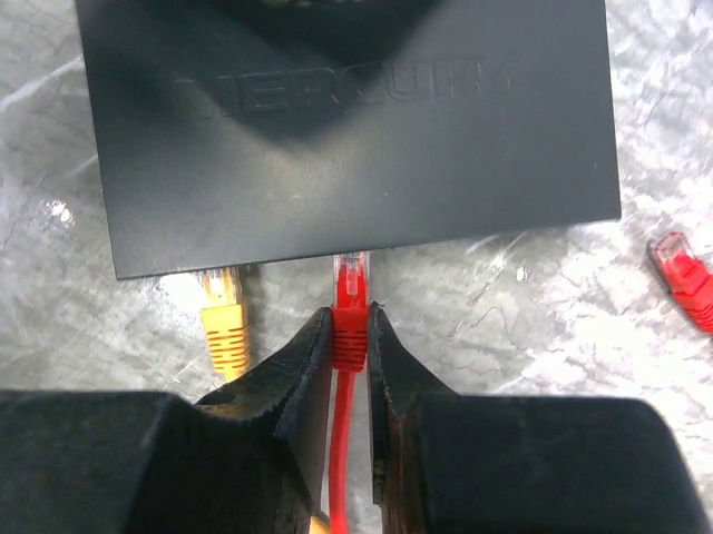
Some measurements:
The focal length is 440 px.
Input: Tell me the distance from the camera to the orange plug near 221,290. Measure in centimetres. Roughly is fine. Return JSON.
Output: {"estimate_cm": 14}
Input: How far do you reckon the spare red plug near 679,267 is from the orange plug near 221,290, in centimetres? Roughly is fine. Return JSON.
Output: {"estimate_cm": 17}
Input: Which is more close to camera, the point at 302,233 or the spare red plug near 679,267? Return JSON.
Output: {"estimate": "point at 302,233"}
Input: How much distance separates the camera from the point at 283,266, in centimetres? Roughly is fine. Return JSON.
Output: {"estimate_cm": 16}
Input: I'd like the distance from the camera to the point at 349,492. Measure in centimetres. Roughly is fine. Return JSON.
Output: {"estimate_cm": 17}
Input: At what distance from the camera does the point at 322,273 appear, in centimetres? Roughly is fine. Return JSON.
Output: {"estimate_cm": 16}
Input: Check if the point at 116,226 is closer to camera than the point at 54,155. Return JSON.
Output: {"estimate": true}
